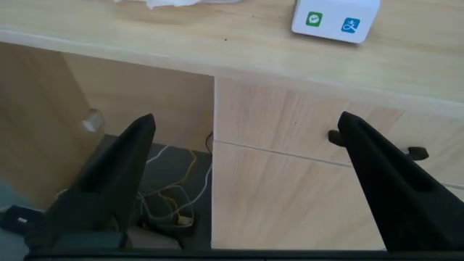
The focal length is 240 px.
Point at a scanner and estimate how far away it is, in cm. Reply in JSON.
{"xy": [336, 17], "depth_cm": 29.5}
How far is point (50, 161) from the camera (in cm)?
102.0
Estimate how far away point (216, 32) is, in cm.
31.8
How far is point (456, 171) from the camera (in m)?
0.37
